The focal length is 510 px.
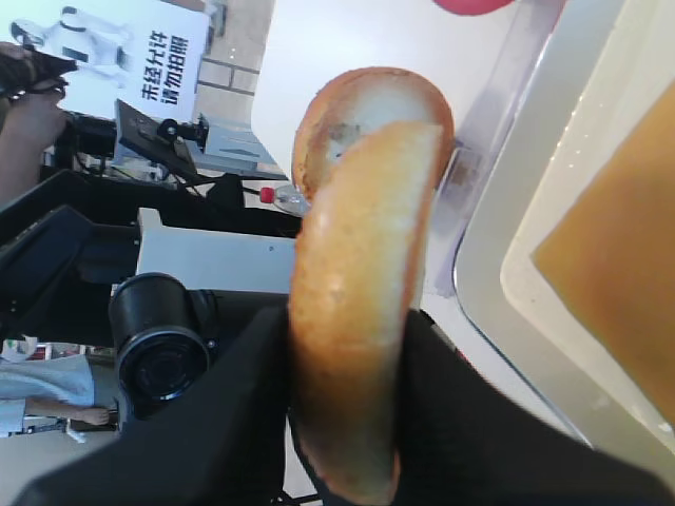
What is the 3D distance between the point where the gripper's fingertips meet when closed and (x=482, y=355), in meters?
0.166

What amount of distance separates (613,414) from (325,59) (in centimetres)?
38.6

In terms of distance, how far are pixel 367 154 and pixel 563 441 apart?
6.5 centimetres

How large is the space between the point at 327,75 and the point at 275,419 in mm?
422

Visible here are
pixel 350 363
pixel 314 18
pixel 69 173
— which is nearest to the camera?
pixel 350 363

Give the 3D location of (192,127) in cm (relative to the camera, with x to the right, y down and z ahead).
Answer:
(-33.7, -25.0, 117.6)

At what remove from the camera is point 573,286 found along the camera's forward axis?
0.569 ft

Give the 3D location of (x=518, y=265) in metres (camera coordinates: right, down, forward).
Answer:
(0.090, 0.014, 0.262)

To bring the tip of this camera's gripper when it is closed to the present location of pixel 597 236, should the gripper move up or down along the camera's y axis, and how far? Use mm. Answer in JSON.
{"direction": "up", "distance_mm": 25}

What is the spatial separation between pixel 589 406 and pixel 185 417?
18.9 cm

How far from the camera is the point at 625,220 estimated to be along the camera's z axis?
160 mm

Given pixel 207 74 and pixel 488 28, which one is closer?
pixel 488 28

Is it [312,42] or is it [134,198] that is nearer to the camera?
[312,42]

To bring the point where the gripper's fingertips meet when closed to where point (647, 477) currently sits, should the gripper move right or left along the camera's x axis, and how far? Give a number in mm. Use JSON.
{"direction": "right", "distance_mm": 34}

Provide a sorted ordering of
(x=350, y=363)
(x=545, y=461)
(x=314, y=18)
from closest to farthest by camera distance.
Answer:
(x=545, y=461) → (x=350, y=363) → (x=314, y=18)

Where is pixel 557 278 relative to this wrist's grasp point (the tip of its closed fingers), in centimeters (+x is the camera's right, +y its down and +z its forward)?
(7.5, -1.1, 5.6)

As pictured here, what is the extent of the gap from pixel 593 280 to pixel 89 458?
0.154 meters

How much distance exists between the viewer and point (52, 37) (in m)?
2.464

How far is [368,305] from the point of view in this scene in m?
0.094

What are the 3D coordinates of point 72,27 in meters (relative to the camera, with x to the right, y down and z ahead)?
(-1.284, -1.000, 2.484)

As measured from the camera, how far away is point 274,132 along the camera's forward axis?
587mm

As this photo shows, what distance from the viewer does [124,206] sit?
113.5cm

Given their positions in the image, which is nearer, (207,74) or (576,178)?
(576,178)

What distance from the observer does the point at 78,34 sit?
250.5 cm

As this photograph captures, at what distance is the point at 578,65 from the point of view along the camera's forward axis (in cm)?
23.3

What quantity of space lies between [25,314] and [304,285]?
0.263 m

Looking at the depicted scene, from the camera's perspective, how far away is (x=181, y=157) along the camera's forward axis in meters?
1.133
